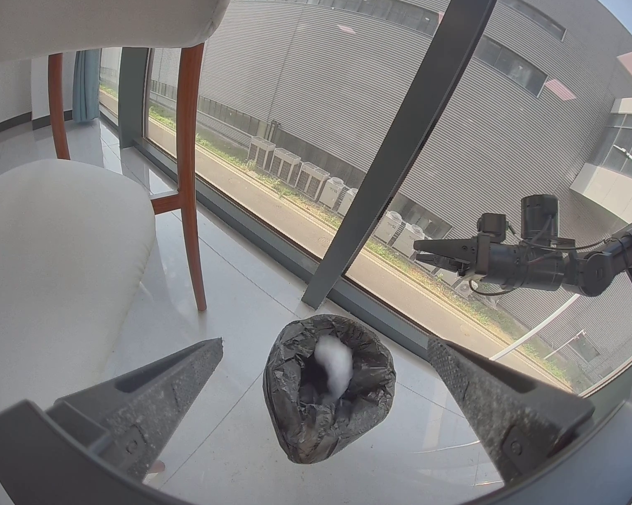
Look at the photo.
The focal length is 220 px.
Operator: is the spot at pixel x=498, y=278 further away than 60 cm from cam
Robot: No
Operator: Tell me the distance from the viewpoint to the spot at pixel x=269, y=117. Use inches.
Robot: Roughly 24.8 in
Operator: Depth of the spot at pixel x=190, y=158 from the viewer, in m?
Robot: Roughly 0.266 m
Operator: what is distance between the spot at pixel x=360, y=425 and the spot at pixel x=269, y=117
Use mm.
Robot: Roughly 834 mm
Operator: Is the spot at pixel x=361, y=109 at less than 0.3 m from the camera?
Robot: No
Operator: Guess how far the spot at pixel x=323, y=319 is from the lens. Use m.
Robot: Roughly 0.415 m
